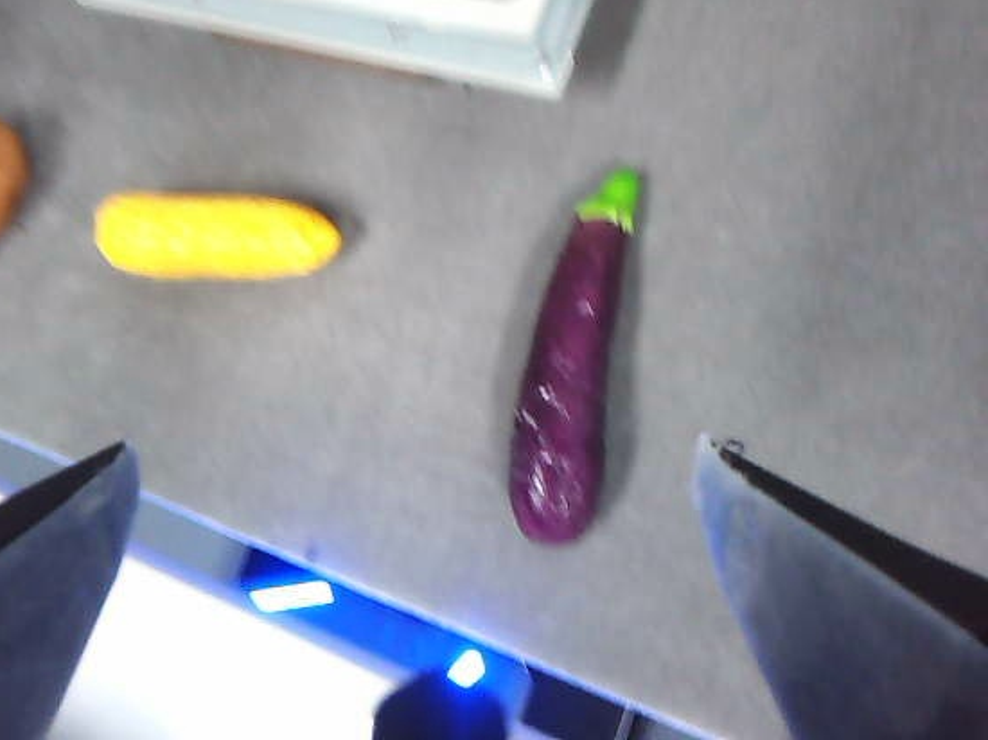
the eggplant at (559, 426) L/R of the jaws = right
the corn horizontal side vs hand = left
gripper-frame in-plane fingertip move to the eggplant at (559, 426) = right: 54 mm and down: 94 mm
